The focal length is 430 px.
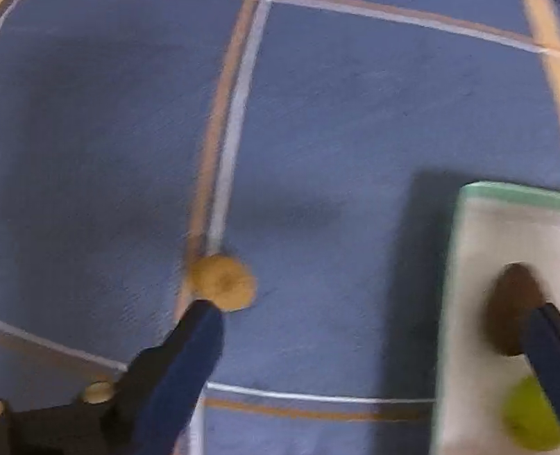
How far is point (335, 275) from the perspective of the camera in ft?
0.625

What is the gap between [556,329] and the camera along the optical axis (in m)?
0.084

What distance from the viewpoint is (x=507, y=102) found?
21.5 centimetres

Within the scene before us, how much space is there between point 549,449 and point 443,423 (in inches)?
1.99

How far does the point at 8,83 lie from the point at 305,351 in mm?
238

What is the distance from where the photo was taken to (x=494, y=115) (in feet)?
0.697

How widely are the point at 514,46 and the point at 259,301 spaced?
0.229m

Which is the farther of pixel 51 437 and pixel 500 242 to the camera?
pixel 500 242

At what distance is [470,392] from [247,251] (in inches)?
4.76

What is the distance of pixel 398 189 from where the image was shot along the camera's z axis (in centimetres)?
20.1

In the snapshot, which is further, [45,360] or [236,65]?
[236,65]

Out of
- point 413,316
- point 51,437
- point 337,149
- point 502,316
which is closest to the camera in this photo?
point 51,437

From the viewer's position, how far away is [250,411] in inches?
6.83

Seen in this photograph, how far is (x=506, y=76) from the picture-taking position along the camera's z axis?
0.729 ft

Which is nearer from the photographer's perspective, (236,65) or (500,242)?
(500,242)

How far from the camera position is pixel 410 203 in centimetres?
19.9

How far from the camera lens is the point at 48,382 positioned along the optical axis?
0.572 feet

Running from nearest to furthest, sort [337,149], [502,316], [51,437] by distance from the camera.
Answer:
[51,437], [502,316], [337,149]

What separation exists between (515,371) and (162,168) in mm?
198

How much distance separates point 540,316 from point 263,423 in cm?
12.6

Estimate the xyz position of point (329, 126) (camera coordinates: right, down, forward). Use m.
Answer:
(0.025, -0.052, 0.212)

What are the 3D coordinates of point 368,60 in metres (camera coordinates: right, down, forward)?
(0.048, -0.095, 0.225)

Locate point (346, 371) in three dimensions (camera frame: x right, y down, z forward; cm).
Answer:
(2.7, 6.4, 17.8)
